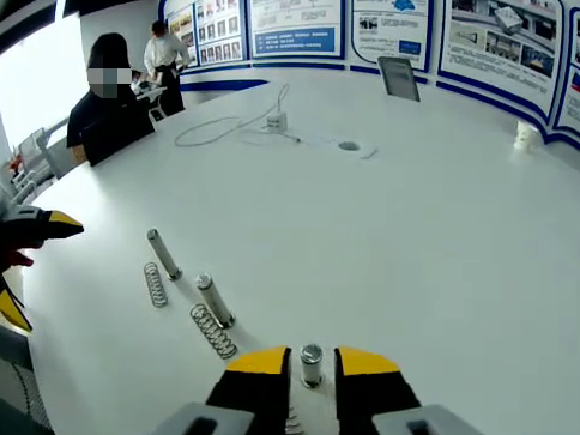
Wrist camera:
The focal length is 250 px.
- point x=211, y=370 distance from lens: 16.0 centimeters.
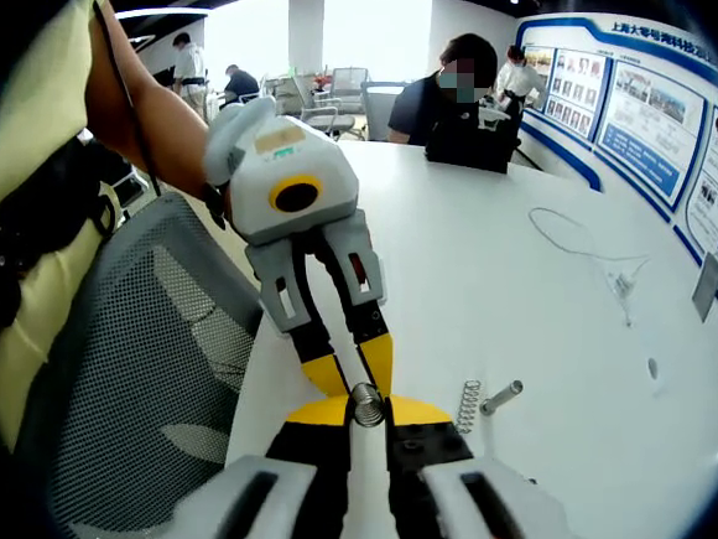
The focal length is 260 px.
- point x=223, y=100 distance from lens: 267.6 centimeters.
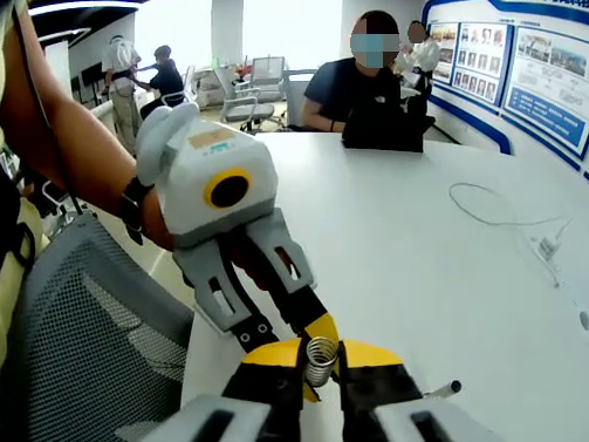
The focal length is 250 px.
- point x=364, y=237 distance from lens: 34.8 centimeters.
